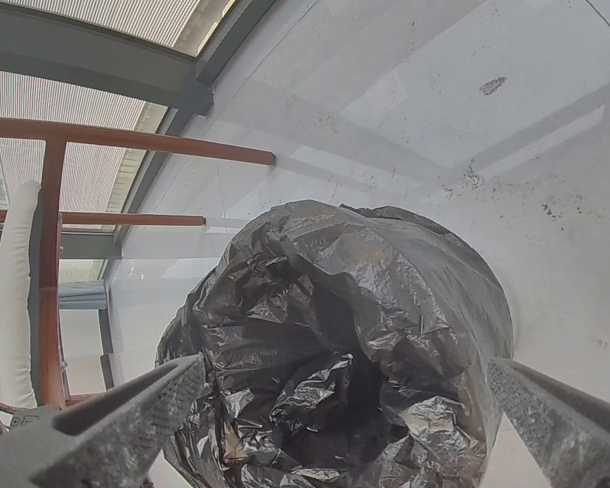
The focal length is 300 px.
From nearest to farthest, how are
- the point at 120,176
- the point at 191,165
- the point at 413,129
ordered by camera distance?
the point at 413,129
the point at 191,165
the point at 120,176

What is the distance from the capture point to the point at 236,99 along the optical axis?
70.9cm

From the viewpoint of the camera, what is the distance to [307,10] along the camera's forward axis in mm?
513

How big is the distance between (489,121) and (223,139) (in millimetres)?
647

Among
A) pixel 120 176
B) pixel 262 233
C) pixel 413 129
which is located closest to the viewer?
pixel 262 233

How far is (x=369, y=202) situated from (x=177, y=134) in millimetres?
869

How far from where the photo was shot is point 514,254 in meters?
0.280

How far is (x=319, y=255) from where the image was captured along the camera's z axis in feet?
0.492

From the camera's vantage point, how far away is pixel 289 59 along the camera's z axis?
552mm

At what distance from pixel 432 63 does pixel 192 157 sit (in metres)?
0.775

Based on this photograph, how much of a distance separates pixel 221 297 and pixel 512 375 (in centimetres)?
17.5

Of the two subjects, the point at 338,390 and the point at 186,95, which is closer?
the point at 338,390

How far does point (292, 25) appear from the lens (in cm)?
54.6

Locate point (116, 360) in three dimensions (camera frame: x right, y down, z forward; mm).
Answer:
(-1392, 860, 1988)

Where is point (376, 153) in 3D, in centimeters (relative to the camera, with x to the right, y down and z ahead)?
(10.2, -12.9, 40.9)

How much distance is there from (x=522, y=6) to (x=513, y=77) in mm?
101

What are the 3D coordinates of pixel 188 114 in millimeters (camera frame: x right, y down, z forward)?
(-389, -412, 904)

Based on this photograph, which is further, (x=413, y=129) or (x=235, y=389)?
(x=413, y=129)

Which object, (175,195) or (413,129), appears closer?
(413,129)

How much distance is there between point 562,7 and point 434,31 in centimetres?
17.3

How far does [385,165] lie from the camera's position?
39.9cm

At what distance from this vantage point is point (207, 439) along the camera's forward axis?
237 mm

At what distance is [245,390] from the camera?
10.07 inches
